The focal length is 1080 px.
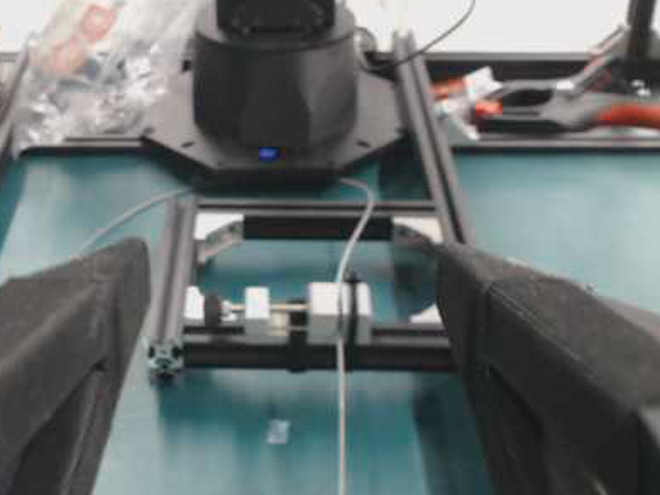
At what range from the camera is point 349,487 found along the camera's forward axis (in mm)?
524

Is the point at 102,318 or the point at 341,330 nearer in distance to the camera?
the point at 102,318

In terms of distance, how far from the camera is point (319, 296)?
56.2 centimetres

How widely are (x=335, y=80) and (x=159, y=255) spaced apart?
18.9 cm

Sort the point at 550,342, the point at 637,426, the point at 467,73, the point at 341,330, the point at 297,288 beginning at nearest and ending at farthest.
the point at 637,426, the point at 550,342, the point at 341,330, the point at 297,288, the point at 467,73

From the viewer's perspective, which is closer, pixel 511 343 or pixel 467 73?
pixel 511 343

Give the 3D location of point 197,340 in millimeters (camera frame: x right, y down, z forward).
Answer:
(-69, 48, 559)

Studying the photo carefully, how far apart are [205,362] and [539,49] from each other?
1.905ft

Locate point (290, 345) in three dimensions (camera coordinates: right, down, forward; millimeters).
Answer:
(-21, 51, 560)

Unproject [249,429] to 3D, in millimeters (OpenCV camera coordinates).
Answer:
(-41, 94, 554)

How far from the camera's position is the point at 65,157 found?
0.795 meters

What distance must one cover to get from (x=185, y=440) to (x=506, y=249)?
267mm

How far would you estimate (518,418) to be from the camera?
13.8cm

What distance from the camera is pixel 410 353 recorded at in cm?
56.9

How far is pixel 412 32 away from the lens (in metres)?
0.969

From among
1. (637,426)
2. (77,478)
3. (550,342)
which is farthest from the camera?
(77,478)

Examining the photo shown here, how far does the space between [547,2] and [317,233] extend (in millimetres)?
573

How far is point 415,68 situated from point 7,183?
345 mm

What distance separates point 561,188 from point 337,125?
0.166m

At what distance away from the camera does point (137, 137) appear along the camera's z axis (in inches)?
31.94

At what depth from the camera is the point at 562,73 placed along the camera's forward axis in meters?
0.942

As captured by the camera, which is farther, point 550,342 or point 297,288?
point 297,288

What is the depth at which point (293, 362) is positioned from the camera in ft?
1.856
